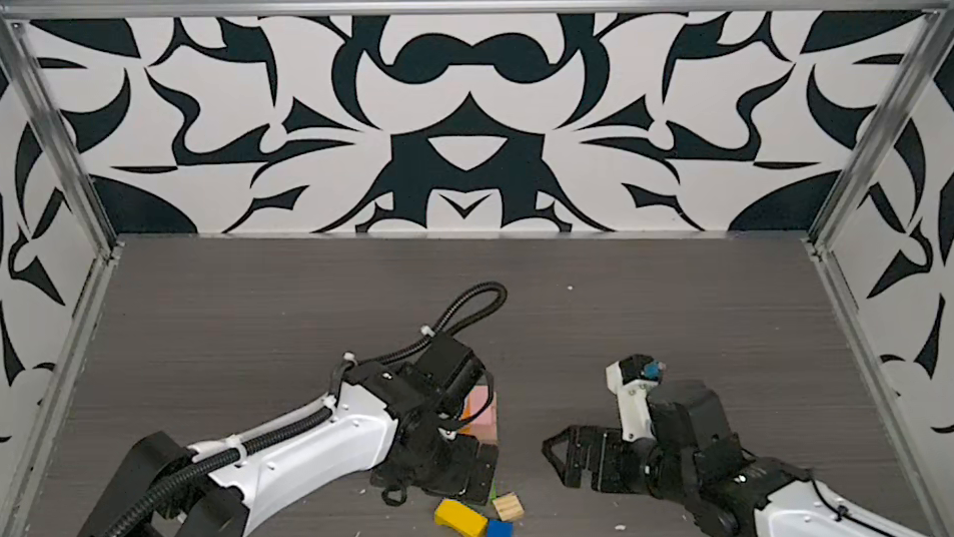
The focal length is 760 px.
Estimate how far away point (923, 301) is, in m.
1.023
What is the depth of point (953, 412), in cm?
96.3
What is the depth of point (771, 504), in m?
0.609
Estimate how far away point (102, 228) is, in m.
1.237
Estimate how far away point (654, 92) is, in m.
1.088
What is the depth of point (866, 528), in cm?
55.1
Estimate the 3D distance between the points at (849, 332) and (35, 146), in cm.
124.8
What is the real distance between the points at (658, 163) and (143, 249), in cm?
84.4
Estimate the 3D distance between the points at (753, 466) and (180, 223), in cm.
96.1
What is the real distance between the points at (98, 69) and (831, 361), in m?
1.141
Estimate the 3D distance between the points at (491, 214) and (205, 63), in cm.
49.3
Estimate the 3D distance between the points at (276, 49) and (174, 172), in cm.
28.2
